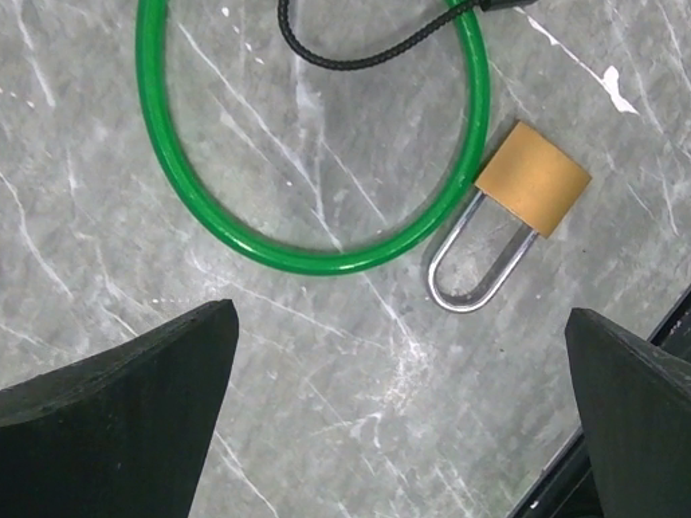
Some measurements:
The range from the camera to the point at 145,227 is 13.3 inches.
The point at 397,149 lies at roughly 13.0 inches from the camera.
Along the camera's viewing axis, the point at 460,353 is 14.1 inches out.
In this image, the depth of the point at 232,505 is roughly 14.8 inches.
